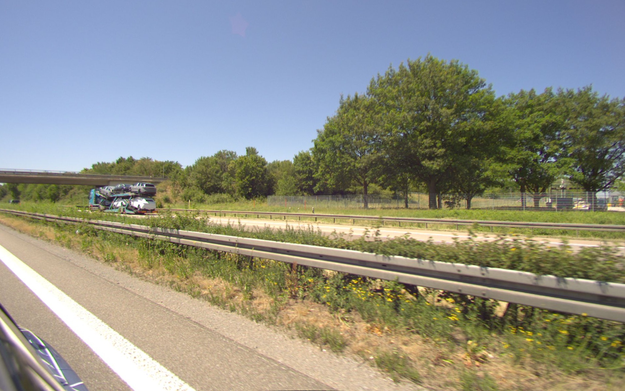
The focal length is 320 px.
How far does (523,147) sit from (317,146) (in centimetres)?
2535

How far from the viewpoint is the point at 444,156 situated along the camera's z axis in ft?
111

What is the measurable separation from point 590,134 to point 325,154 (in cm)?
3025

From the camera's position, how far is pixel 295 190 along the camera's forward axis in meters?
68.0

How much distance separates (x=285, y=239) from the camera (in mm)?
13358

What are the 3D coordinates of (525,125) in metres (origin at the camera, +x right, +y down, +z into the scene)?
(24.10, -7.34, 35.88)

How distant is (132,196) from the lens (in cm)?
4084

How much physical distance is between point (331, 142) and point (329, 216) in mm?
17311

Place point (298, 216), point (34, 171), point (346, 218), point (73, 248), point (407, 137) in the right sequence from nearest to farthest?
1. point (73, 248)
2. point (346, 218)
3. point (298, 216)
4. point (407, 137)
5. point (34, 171)

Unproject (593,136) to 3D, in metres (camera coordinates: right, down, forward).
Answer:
(33.74, -6.68, 38.29)

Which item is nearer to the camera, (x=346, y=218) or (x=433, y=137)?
(x=346, y=218)

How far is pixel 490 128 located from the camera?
33379 mm

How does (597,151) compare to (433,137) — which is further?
(597,151)

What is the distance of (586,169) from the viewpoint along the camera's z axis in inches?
1644

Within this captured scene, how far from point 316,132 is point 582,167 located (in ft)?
108

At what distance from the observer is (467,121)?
115 ft

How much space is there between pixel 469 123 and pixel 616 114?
2157 centimetres

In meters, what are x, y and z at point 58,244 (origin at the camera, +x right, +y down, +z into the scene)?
(-8.43, 1.65, 10.99)

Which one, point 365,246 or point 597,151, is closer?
point 365,246

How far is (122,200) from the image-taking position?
146 ft

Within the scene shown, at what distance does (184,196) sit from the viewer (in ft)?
236

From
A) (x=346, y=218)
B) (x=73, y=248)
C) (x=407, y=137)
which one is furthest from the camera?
(x=407, y=137)

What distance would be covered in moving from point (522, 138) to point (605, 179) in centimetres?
1110
